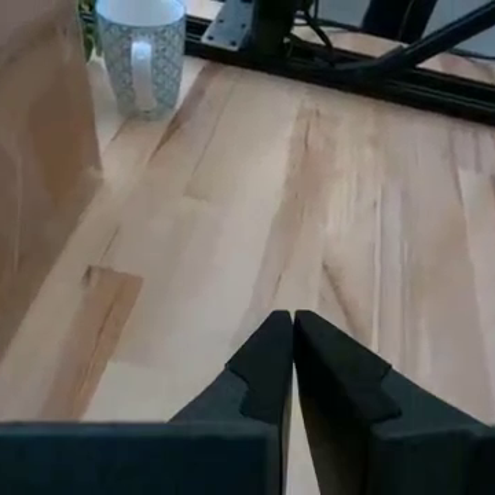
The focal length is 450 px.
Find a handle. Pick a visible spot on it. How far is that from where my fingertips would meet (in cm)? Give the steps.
Where the fingertips would meet: at (294, 329), depth ≈ 11.0 cm
Handle: at (143, 48), depth ≈ 40.8 cm
Ahead = object depth - fingertip depth = 40.8 - 11.0 = 29.8 cm
Right of the fingertips ≈ -11.0 cm
Down from the fingertips ≈ -20.6 cm
Distance = √(ahead² + right² + down²) = √(29.8² + (-11.0)² + (-20.6)²) = 37.9 cm
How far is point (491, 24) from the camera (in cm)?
48.7
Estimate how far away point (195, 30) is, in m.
0.590
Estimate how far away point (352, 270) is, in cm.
38.6
